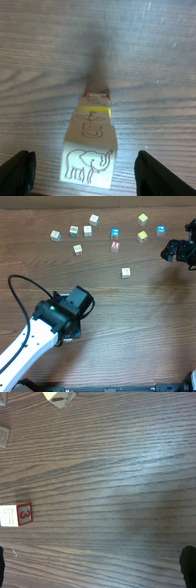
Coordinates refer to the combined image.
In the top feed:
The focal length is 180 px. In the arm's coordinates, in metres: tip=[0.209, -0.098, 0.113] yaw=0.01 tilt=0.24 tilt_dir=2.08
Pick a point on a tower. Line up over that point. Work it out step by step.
Tower: pixel (89, 158)
Where the gripper would land: (79, 153)
Error right in the picture ≈ 0.006 m
Error up in the picture ≈ -0.003 m
Picture right, in the arm's axes = (cos(yaw), sin(yaw)) = (cos(0.01), sin(0.01)) = (1.000, 0.010)
Picture up, in the arm's axes = (-sin(yaw), cos(yaw)) = (-0.010, 1.000)
Move = error right × picture right + error up × picture up = 0.006 × (1.000, 0.010) + (-0.003) × (-0.010, 1.000) = (0.006, -0.003) m
Target = tip + move = (0.209, -0.098) + (0.006, -0.003) = (0.215, -0.101) m
Length of the move = √(0.006² + (-0.003)²) = 0.007 m
Lined up before the move (within 0.02 m)? 0.007 < 0.02, so yes
